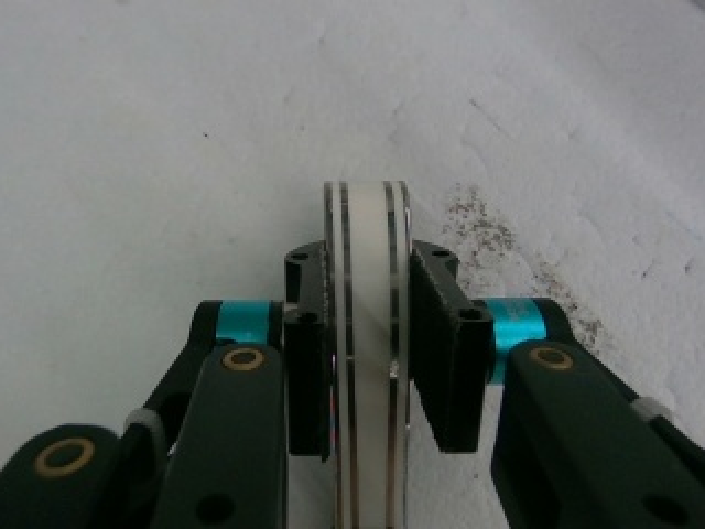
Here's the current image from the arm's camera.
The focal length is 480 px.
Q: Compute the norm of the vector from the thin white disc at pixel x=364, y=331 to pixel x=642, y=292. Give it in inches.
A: It's about 3.0 in.
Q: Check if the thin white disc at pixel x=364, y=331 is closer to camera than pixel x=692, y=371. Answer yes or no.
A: yes
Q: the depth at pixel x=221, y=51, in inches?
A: About 4.9 in from the camera.
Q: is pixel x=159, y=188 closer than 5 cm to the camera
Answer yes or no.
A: no
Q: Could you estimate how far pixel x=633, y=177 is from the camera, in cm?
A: It's roughly 12.3 cm from the lens.
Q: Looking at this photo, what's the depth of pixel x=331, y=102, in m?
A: Close to 0.124 m.
